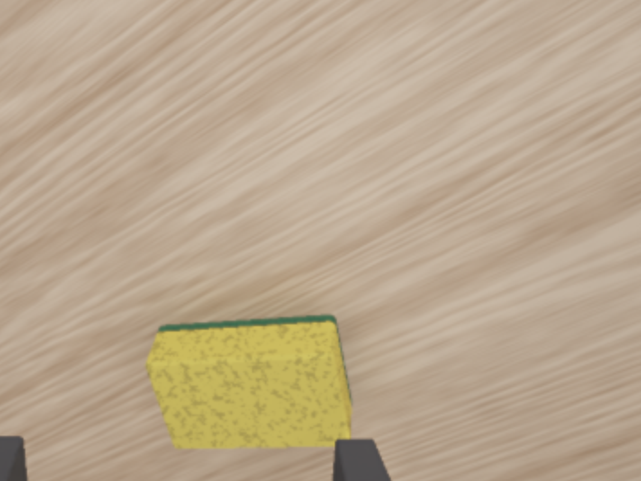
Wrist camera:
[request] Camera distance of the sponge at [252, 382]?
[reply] Roughly 42.7 centimeters.
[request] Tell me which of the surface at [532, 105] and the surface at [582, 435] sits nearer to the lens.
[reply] The surface at [532, 105].
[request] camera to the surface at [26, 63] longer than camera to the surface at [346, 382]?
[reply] Nope.
